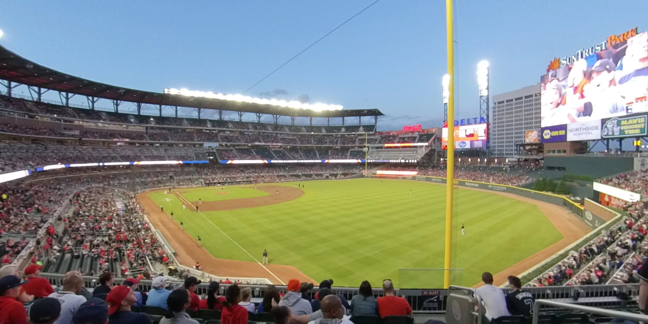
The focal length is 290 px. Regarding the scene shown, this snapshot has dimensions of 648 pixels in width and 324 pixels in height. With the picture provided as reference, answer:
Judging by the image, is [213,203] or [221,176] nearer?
[213,203]

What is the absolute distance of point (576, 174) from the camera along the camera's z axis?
1506 inches

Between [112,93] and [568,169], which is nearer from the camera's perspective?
[568,169]

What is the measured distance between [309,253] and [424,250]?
7.27 m

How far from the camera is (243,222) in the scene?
2659cm

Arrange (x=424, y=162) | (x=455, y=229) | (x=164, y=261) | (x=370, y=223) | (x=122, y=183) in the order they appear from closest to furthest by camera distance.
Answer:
(x=455, y=229)
(x=164, y=261)
(x=370, y=223)
(x=122, y=183)
(x=424, y=162)

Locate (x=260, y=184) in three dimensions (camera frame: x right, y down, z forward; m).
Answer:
(-12.79, 4.48, 59.00)

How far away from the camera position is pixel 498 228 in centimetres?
2342

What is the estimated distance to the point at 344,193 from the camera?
43.2 meters

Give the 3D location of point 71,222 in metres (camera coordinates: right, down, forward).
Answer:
(-17.55, 4.18, 20.44)

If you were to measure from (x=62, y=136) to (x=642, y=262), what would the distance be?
210 feet

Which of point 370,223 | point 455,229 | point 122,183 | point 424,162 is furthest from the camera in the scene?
point 424,162

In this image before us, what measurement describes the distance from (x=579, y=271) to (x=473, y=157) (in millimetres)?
67252

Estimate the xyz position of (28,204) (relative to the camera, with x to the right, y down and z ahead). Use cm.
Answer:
(-2217, 321, 2202)

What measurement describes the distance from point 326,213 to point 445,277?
75.2 ft

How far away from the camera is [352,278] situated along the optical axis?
14.8 meters

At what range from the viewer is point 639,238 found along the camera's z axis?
13562 millimetres

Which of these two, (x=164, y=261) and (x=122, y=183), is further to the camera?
(x=122, y=183)

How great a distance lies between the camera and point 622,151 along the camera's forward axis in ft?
124

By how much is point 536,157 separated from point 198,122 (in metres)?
73.5

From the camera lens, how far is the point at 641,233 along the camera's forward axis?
559 inches

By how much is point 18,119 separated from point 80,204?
84.5 ft

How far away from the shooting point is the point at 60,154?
4244 cm
